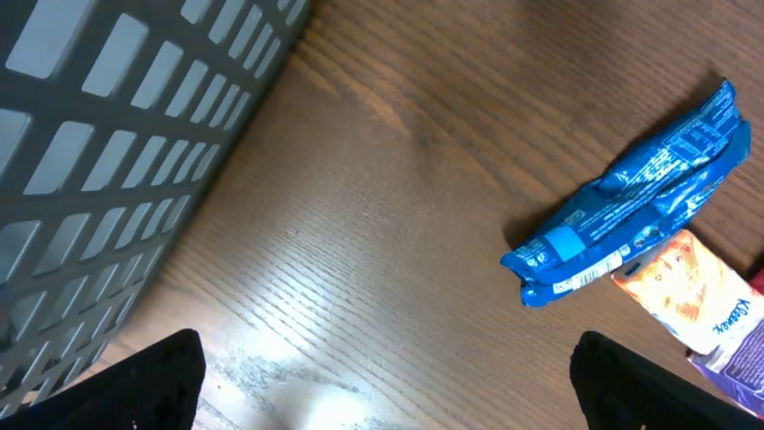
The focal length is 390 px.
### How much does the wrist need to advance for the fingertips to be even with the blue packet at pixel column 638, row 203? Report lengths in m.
Around 0.16m

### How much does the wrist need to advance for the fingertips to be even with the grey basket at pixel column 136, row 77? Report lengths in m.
Around 0.07m

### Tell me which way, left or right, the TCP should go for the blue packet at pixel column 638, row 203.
Right

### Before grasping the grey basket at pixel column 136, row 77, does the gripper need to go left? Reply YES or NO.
YES

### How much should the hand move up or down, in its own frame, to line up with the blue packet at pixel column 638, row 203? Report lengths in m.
0.03m down

